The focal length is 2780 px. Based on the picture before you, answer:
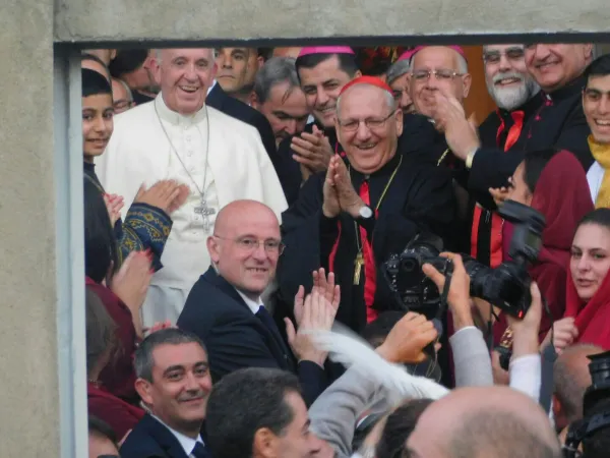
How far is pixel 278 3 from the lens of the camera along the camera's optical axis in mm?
6676

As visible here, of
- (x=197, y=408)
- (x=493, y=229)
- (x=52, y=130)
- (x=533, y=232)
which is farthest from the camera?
(x=493, y=229)

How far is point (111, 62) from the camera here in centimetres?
1453

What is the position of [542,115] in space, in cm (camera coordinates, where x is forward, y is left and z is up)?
(1223, -104, 50)

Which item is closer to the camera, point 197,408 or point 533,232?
point 533,232

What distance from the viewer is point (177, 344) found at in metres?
9.78

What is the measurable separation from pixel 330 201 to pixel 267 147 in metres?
1.88

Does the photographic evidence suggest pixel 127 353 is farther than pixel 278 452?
Yes

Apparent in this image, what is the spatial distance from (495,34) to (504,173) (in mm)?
4781

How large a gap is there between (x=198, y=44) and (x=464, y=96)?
6.71 meters

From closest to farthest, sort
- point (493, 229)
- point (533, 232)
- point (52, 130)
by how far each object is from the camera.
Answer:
point (52, 130), point (533, 232), point (493, 229)

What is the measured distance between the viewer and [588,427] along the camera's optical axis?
5.62m

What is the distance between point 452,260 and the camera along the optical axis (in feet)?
28.7

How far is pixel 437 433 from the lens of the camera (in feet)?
15.1

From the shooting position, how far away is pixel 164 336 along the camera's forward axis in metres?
9.85

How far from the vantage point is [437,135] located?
41.6 feet

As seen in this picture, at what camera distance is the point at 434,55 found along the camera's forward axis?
13.2 metres

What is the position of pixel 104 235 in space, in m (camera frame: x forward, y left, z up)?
(10.75, 0.78, -0.03)

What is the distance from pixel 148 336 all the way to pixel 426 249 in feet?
3.60

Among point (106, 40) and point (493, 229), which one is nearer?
point (106, 40)

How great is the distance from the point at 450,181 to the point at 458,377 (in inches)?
158

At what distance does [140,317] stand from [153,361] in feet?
6.44

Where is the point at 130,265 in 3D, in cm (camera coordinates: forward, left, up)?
(1141, 71, -15)
